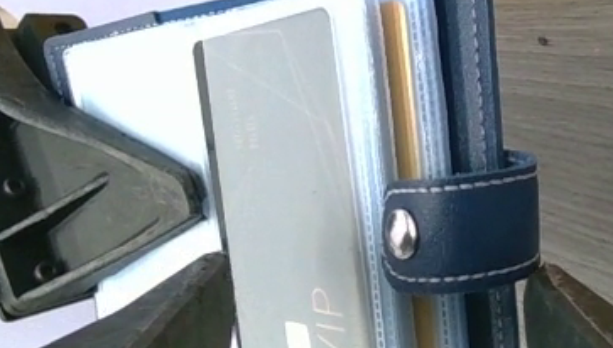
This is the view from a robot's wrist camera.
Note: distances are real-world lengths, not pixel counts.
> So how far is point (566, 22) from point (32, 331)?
approximately 25.2 inches
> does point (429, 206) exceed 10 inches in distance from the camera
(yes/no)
no
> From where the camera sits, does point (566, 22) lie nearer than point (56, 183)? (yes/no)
no
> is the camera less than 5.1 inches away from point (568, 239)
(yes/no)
no
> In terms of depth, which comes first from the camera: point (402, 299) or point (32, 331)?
point (402, 299)
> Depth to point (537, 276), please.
approximately 5.2 inches
